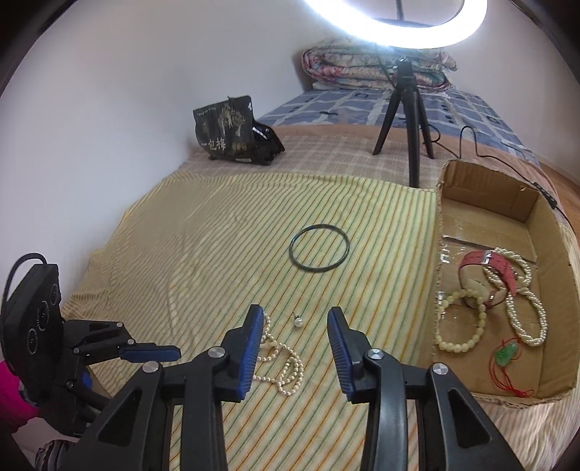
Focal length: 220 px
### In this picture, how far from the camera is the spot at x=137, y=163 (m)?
0.446 meters.

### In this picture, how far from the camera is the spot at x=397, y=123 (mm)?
492 millimeters.

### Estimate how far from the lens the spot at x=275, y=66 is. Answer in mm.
737 millimeters.

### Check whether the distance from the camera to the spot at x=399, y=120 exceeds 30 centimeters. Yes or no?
Yes.

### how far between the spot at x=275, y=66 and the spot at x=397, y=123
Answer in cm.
64.8 centimeters.

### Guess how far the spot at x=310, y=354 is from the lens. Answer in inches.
7.2 inches.

